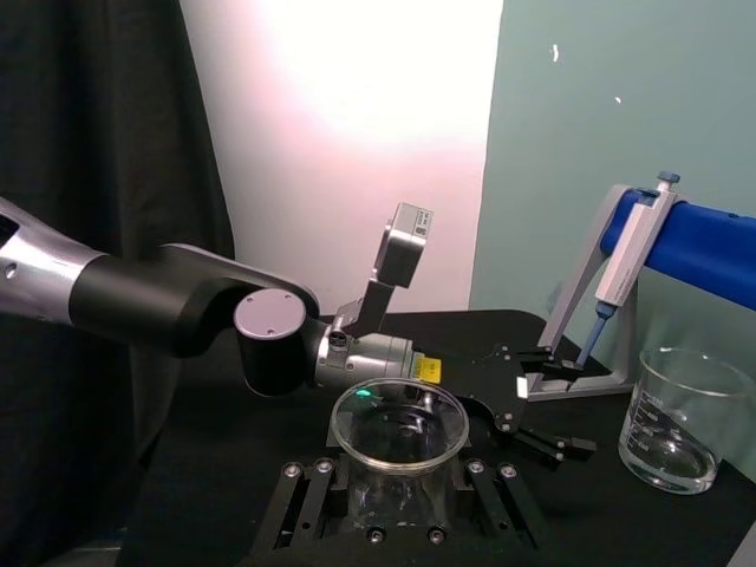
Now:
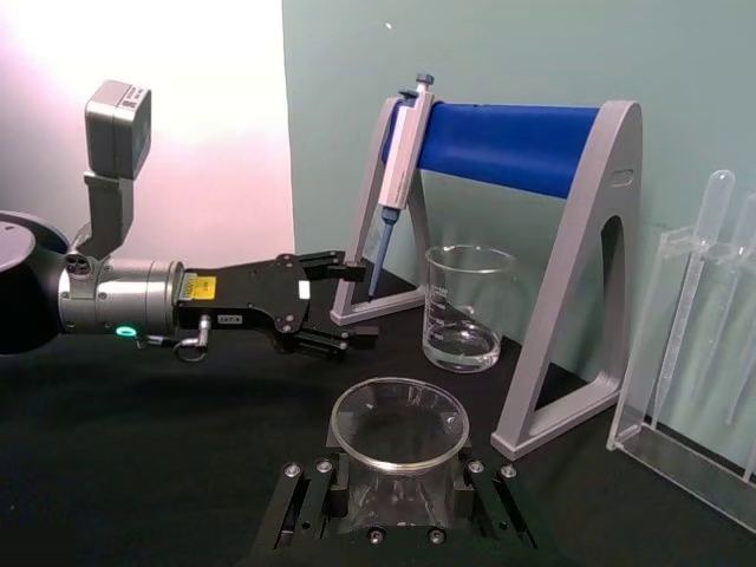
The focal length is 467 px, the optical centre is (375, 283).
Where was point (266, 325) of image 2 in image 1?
[484, 417]
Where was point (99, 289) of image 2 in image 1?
[348, 361]
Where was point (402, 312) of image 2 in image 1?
[592, 398]
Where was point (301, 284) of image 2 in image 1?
[520, 381]
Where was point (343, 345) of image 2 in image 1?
[559, 456]
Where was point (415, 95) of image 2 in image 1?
[655, 194]
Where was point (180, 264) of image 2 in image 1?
[412, 344]
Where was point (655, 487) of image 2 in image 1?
out of view
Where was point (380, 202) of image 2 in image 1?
[597, 295]
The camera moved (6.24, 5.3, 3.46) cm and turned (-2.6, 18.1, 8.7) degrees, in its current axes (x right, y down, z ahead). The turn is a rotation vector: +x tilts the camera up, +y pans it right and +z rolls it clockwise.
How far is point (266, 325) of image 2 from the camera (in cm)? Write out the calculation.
Match in image 1: (484, 417)
Lens distortion: small
Corrected for the turn = (484, 417) rotated by (2.6, -18.1, -8.7) degrees = (351, 385)
Disparity in x = 351 - 266 = 85 px
Pixels from centre = 351 - 375 = -24 px
Depth = (focal length * move right - pixels from centre * move ahead) / disparity = (467 * 6.24 - (-24) * 3.46) / 85 = (2914.08 - (-83.04)) / 85 = 2997.12 / 85 = 35.3 cm
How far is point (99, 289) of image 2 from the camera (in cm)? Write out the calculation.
Match in image 1: (348, 361)
Lens distortion: small
Corrected for the turn = (348, 361) rotated by (2.6, -18.1, -8.7) degrees = (205, 359)
Disparity in x = 205 - 99 = 106 px
Pixels from centre = 205 - 375 = -170 px
Depth = (focal length * move right - pixels from centre * move ahead) / disparity = (467 * 6.24 - (-170) * 3.46) / 106 = (2914.08 - (-588.2)) / 106 = 3502.28 / 106 = 33.0 cm
